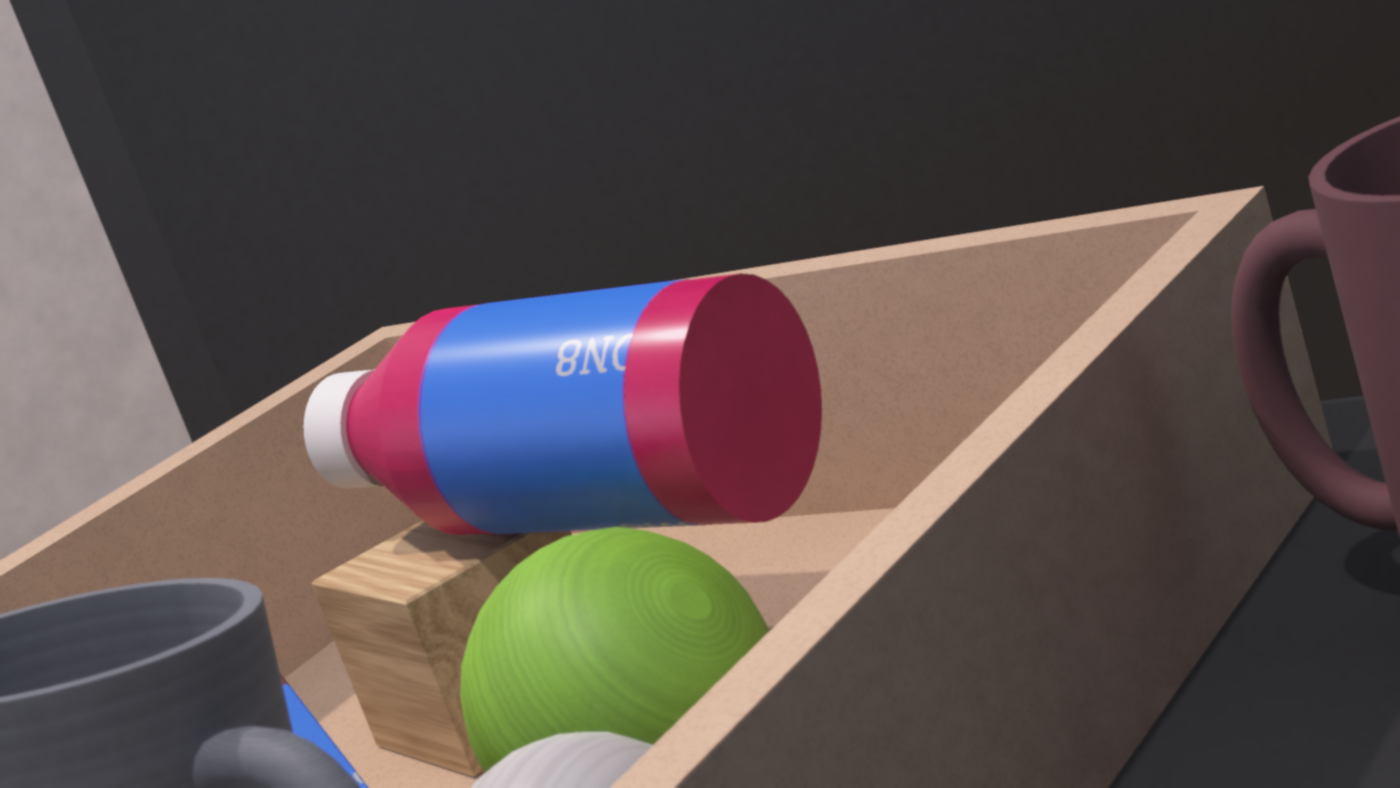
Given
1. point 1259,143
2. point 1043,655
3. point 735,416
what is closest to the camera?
point 1043,655

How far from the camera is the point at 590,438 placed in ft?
1.643

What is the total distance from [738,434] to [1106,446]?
0.084m

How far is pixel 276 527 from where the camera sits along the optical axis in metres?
0.665

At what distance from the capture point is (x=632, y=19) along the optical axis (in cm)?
99.9

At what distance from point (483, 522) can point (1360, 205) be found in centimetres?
22.5

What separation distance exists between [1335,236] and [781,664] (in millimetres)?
137

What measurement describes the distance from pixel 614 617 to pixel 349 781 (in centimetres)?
12.6

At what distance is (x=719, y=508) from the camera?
1.629ft

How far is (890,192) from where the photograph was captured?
0.973 m

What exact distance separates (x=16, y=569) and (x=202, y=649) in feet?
0.861

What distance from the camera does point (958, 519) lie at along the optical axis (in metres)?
0.415

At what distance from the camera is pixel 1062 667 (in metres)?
0.442

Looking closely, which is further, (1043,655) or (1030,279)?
(1030,279)

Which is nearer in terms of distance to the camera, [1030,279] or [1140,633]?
[1140,633]

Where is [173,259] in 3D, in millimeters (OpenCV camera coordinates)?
(-278, -71, 1189)

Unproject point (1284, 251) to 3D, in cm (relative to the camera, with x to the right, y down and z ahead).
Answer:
(11.9, -2.9, 46.0)

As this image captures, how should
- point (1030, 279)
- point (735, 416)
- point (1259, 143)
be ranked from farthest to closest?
1. point (1259, 143)
2. point (1030, 279)
3. point (735, 416)

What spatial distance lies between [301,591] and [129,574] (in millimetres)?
64

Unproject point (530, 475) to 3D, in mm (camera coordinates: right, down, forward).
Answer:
(-39, 19, 515)

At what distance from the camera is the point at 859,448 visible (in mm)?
629

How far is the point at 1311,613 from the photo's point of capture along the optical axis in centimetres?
49.5
